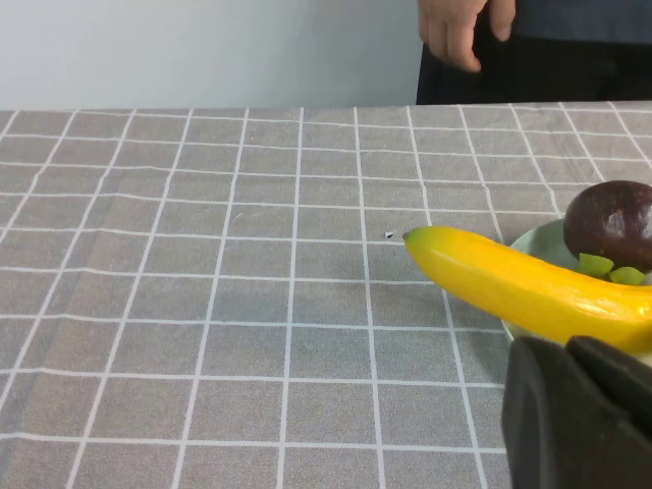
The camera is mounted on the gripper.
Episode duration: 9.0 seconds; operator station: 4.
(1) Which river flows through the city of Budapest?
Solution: The Danube.
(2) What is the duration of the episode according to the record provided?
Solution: The episode duration is 9.0 seconds.
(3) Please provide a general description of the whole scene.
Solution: A grey surface with a white grid pattern fills most of the view. On the right, a yellow, banana-shaped item with a green tip lies by a pale green dish, together with a dark, rounded object and small green pieces, while a dark gripper appears in the lower right corner. Part of a person's hand is visible at the top, beyond the edge of the surface.
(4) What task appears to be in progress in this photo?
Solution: Picking up or placing a banana-shaped item.
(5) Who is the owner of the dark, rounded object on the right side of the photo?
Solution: The photo cannot show that.
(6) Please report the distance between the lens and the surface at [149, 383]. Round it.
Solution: 0.33 meters.
